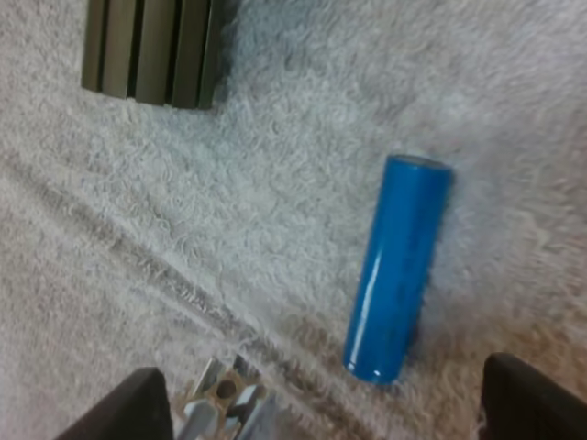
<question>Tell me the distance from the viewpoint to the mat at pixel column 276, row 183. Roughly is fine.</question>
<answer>Around 18 cm</answer>
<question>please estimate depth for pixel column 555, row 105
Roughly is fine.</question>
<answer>Around 14 cm</answer>
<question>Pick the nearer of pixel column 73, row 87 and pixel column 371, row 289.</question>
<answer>Pixel column 371, row 289</answer>
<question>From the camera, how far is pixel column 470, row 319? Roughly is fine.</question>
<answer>Around 16 cm</answer>
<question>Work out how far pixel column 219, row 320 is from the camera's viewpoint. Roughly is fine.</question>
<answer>Around 20 cm</answer>
